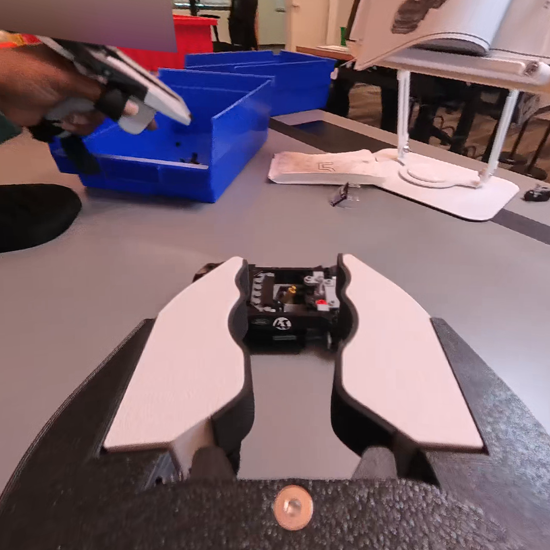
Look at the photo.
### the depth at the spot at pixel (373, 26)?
15.2in

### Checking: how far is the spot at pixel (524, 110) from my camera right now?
74.2in

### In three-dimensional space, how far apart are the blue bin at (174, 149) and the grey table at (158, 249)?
11.6in

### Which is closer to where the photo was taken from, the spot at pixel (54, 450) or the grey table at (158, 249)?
The spot at pixel (54, 450)

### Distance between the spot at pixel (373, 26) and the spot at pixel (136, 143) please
15.3in

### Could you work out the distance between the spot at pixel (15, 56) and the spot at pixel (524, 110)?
97.6in

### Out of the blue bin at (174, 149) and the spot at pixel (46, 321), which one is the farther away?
The blue bin at (174, 149)

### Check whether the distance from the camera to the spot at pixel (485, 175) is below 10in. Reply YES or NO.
NO

